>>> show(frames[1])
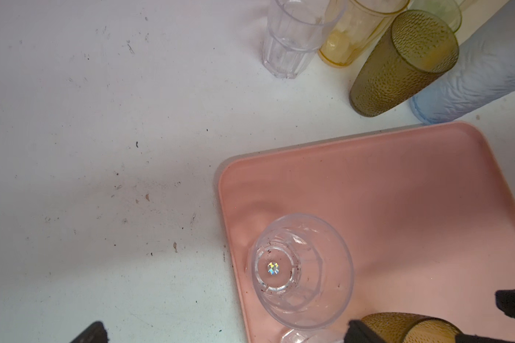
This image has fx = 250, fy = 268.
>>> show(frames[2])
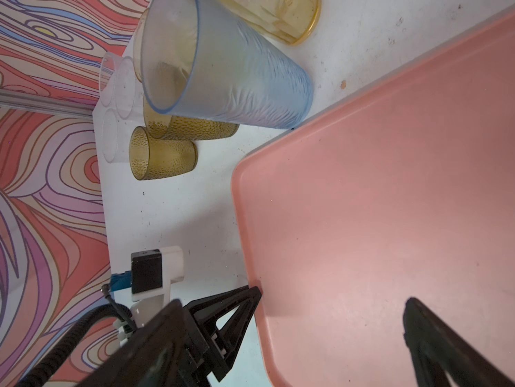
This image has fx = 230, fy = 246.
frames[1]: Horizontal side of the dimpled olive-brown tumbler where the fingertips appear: left
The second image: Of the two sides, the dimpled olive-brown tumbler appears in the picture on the left.
